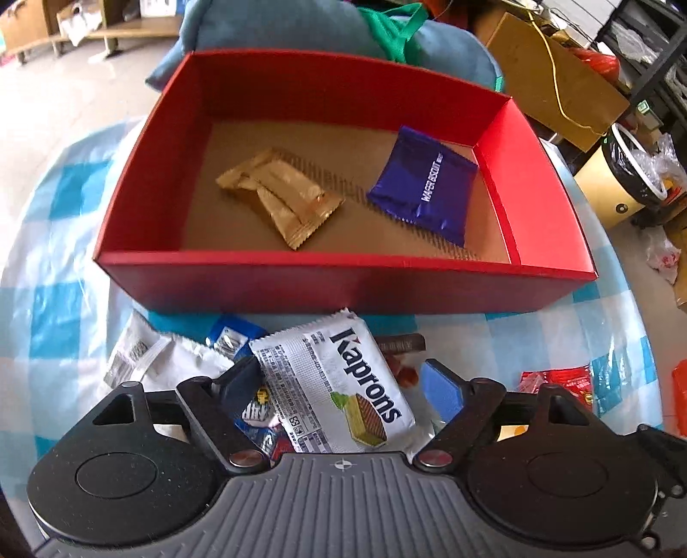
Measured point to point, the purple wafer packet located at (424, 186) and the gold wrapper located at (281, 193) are 10.4 centimeters apart.
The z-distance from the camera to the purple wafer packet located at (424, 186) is 22.3 centimeters.
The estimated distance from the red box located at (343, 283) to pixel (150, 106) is 74.8 centimeters.
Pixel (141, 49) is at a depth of 64.9 centimeters.
